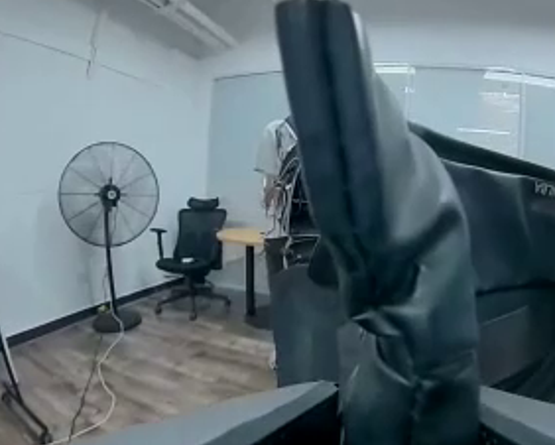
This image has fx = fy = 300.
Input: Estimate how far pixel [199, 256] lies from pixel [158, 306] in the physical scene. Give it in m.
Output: 0.66 m.
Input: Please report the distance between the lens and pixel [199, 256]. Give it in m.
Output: 3.29 m.
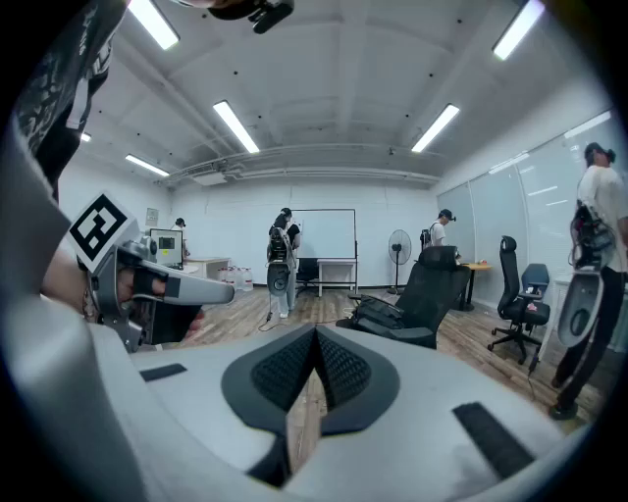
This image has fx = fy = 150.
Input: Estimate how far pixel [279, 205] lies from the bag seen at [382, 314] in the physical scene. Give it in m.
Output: 3.54 m.
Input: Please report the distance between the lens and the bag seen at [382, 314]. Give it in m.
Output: 0.87 m.
